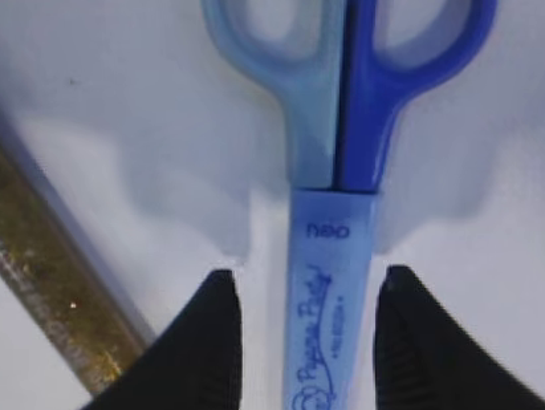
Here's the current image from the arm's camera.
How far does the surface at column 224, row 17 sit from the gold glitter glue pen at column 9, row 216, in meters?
approximately 0.057 m
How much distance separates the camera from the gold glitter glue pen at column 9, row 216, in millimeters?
approximately 130 mm
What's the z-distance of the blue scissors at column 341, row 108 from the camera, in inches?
approximately 4.7 in
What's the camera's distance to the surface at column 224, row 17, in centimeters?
approximately 11.5 cm
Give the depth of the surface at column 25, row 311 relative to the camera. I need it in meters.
approximately 0.138 m
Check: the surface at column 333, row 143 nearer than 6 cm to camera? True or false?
false
